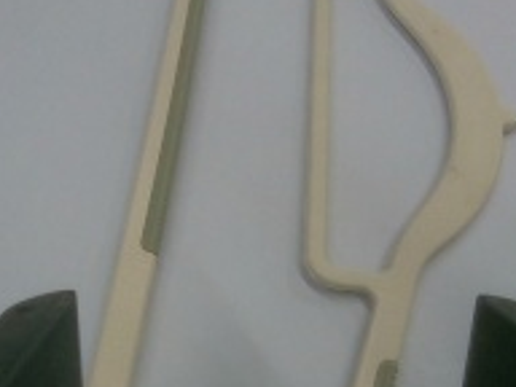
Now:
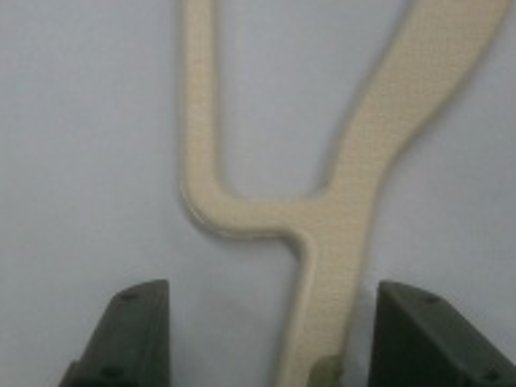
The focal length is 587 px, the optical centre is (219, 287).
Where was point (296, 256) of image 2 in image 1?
[368, 306]
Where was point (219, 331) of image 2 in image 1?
[319, 343]
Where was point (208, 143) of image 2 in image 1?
[319, 236]
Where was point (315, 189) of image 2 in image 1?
[381, 270]
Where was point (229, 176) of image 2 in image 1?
[330, 256]
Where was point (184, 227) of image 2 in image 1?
[300, 281]
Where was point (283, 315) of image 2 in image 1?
[359, 339]
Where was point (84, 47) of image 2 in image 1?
[247, 177]
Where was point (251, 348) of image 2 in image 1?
[339, 355]
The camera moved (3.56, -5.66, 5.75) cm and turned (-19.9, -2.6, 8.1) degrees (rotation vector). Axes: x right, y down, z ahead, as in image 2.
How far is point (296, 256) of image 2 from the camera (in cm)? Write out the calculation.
In image 1: (368, 306)
Lens distortion: small
With the camera's turn undone = (368, 306) rotated by (19.9, 2.6, -8.1) degrees = (393, 70)
Shift in y = 70 - 256 = -186 px
Pixels from centre = 70 - 287 = -217 px
Depth = (focal length * move down - pixels from centre * move ahead) / shift = (587 * (-5.66) - (-217) * 5.75) / (-186) = (-3322.42 - (-1247.75)) / (-186) = -2074.67 / (-186) = 11.2 cm
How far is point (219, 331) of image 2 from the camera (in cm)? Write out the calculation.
In image 1: (319, 343)
Lens distortion: small
With the camera's turn undone = (319, 343) rotated by (19.9, 2.6, -8.1) degrees = (343, 118)
Shift in y = 118 - 331 = -213 px
Pixels from centre = 118 - 287 = -169 px
Depth = (focal length * move down - pixels from centre * move ahead) / shift = (587 * (-5.66) - (-169) * 5.75) / (-213) = (-3322.42 - (-971.75)) / (-213) = -2350.67 / (-213) = 11.0 cm
